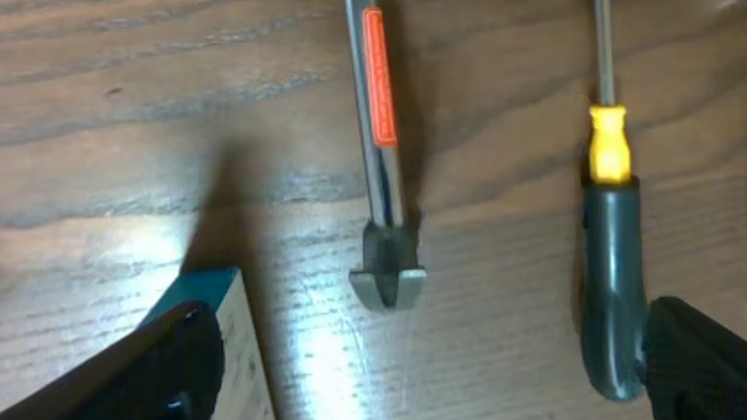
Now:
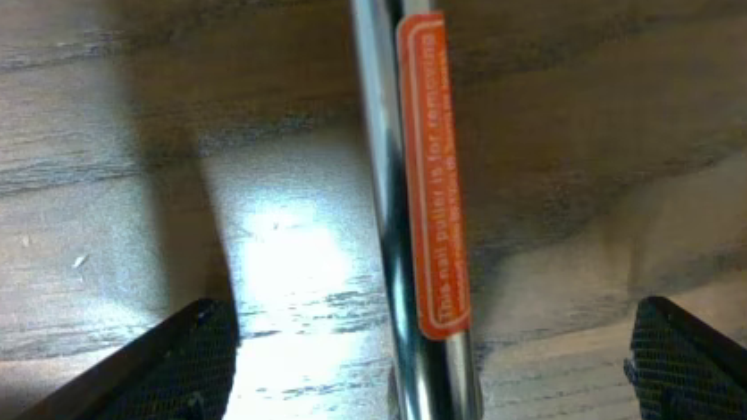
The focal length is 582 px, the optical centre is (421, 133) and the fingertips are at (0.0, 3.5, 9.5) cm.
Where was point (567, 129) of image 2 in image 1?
[455, 82]
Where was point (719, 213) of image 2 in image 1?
[543, 131]
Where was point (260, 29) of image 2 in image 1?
[302, 30]
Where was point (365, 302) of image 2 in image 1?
[350, 182]
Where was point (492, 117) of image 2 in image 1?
[416, 75]
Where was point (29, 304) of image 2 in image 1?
[175, 179]
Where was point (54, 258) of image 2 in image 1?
[190, 152]
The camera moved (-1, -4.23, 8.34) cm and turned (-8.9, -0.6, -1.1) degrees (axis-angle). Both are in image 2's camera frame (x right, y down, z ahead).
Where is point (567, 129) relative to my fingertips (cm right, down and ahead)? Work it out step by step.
Match in image 1: (455, 82)
Lens distortion: small
Corrected for the turn = (455, 82) rotated by (8.9, 0.6, 1.1) degrees = (464, -10)
Parallax in y = -10 − 129 = -139 px
Pixels from centre = -10 − 133 = -143 px
Depth = (focal length × move down − pixels from centre × move ahead) / parallax = (582 × (-4.23) − (-143) × 8.34) / (-139) = (-2461.86 − (-1192.62)) / (-139) = -1269.24 / (-139) = 9.1 cm
Right of the camera = (x − centre x) × depth / focal length = (567 − 421) × 9.1 / 582 = 2.3 cm
Down from the camera = (y − centre y) × depth / focal length = (129 − 133) × 9.1 / 582 = -0.1 cm
From the fingertips = (right, down, depth) − fingertips = (2.3, -0.1, 9.1) − (0.0, 3.5, 9.5) = (2.3, -3.6, -0.4) cm
Would the fingertips close on that exact spot? no
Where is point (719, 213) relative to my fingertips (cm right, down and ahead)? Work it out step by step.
Match in image 1: (543, 131)
Lens distortion: small
Corrected for the turn = (543, 131) rotated by (8.9, 0.6, 1.1) degrees = (552, 42)
Parallax in y = 42 − 213 = -171 px
Pixels from centre = 42 − 133 = -91 px
Depth = (focal length × move down − pixels from centre × move ahead) / parallax = (582 × (-4.23) − (-91) × 8.34) / (-171) = (-2461.86 − (-758.94)) / (-171) = -1702.92 / (-171) = 10.0 cm
Right of the camera = (x − centre x) × depth / focal length = (719 − 421) × 10.0 / 582 = 5.1 cm
Down from the camera = (y − centre y) × depth / focal length = (213 − 133) × 10.0 / 582 = 1.4 cm
From the fingertips = (right, down, depth) − fingertips = (5.1, 1.4, 10.0) − (0.0, 3.5, 9.5) = (5.1, -2.1, 0.5) cm
Would the fingertips close on that exact spot? no
